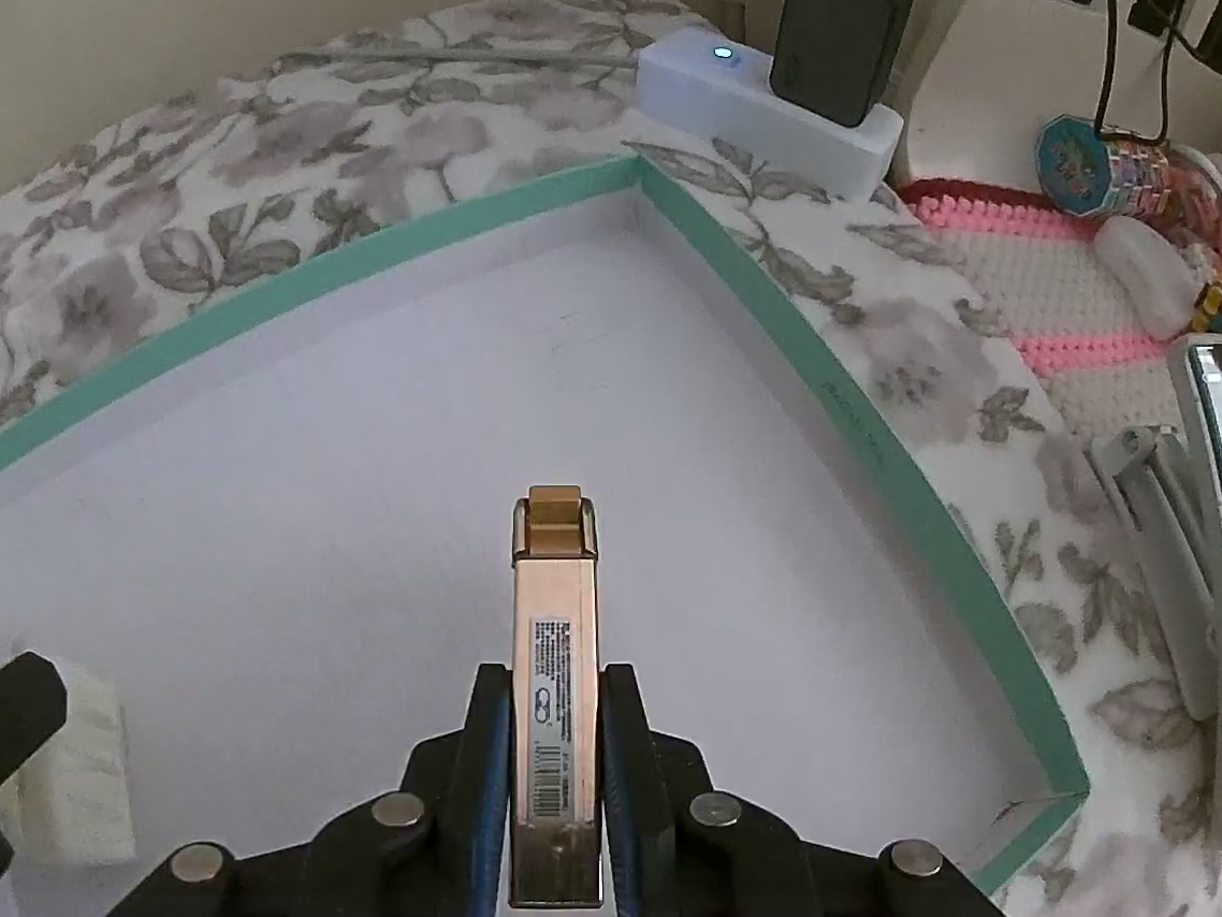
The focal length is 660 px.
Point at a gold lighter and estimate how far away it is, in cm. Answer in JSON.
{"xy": [555, 661], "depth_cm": 11.5}
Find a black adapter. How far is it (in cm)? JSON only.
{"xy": [842, 22], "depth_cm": 17.2}
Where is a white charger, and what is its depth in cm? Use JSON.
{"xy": [704, 85], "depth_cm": 23.2}
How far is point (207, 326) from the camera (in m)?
0.182
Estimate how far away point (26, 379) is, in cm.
21.6
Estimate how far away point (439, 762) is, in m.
0.091
